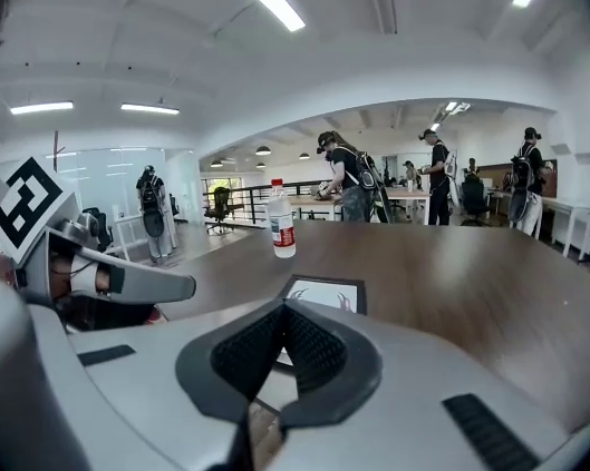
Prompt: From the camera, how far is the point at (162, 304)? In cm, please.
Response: approximately 28.6 centimetres

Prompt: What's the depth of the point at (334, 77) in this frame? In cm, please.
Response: approximately 201.9 centimetres

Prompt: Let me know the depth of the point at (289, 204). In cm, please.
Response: approximately 46.1 centimetres

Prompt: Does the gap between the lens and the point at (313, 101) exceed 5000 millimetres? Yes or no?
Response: no

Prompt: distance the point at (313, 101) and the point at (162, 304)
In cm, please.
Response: approximately 321.1 centimetres

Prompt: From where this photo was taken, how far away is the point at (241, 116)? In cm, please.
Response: approximately 305.9 centimetres

